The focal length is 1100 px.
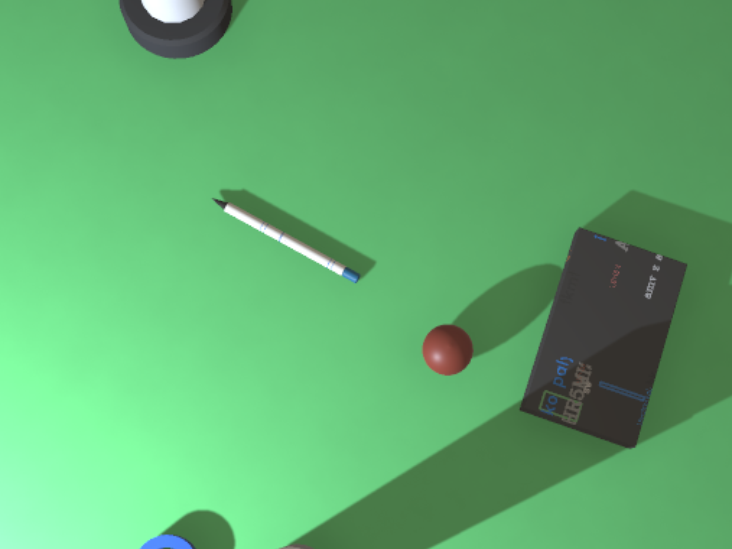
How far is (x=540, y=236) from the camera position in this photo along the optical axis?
38.25 inches

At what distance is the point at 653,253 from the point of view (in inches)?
37.32

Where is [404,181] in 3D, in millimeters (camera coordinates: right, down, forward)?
(35, -83, 980)

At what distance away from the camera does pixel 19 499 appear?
91.4 centimetres

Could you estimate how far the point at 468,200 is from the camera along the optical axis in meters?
0.978

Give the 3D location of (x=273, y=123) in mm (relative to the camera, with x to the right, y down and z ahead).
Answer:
(-83, -136, 990)

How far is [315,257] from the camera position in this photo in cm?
95.5

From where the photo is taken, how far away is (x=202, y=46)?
3.245 feet

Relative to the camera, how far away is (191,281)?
957 mm

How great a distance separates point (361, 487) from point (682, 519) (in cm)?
26.9

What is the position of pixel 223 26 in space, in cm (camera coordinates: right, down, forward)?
(-12.9, -22.3, 99.0)

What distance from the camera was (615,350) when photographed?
928 millimetres

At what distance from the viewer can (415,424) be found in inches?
36.73

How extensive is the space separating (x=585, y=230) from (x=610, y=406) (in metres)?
0.153
